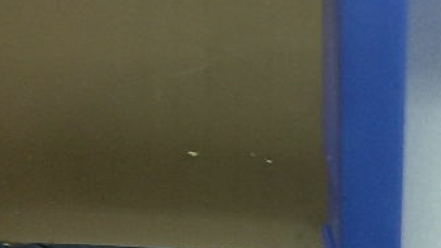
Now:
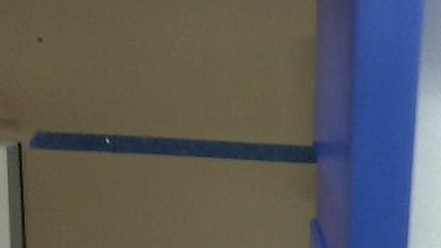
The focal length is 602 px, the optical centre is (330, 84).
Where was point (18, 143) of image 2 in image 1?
out of view
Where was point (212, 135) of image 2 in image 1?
out of view
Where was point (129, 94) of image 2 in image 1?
out of view
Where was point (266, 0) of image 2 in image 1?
out of view
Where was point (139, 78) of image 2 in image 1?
out of view
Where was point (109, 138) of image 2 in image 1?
out of view
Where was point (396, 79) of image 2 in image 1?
moved
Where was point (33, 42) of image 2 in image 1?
out of view
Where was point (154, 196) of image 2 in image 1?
out of view
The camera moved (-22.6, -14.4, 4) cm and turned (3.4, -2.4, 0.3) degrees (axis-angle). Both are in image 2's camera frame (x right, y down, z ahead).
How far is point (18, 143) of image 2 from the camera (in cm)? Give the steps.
In image 1: out of view, so can't triangulate
Depth by eye: about 32.7 cm
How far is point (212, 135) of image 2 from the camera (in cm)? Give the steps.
In image 1: out of view, so can't triangulate
Depth by eye: about 32.8 cm
